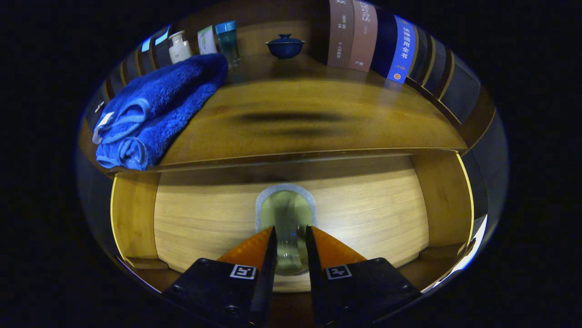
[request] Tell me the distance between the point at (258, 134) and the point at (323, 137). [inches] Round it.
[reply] About 2 inches
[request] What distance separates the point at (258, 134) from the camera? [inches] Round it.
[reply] About 4 inches
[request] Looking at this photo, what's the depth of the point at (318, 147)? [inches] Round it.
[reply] About 4 inches
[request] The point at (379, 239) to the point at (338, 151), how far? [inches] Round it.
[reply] About 6 inches
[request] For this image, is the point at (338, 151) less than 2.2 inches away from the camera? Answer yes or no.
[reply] No
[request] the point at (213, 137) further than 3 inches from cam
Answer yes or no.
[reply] Yes
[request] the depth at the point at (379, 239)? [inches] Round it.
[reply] About 6 inches
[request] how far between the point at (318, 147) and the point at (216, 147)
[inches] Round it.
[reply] About 3 inches
